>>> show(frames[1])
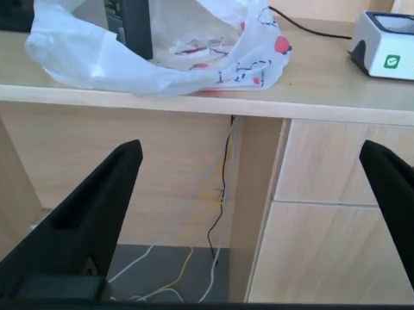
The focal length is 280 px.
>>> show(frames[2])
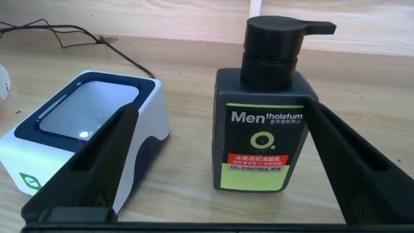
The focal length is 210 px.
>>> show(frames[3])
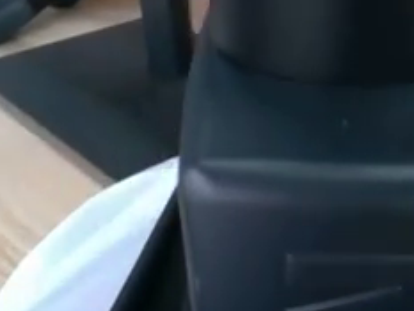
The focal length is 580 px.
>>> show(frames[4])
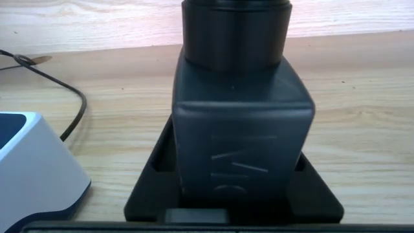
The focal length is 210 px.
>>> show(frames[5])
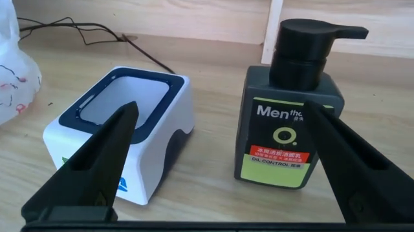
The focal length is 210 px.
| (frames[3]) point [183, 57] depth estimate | 45.8 cm. |
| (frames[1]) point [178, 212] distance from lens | 108.3 cm. |
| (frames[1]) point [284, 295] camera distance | 51.7 cm. |
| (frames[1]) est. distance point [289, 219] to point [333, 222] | 7.0 cm. |
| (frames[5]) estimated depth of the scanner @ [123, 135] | 10.0 cm. |
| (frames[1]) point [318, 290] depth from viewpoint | 49.7 cm. |
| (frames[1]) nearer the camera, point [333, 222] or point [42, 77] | Point [42, 77]. |
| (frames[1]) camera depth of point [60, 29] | 20.8 cm. |
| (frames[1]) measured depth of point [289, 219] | 40.4 cm. |
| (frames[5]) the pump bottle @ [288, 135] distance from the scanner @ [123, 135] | 11.0 cm. |
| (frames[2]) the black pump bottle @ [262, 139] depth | 14.1 cm. |
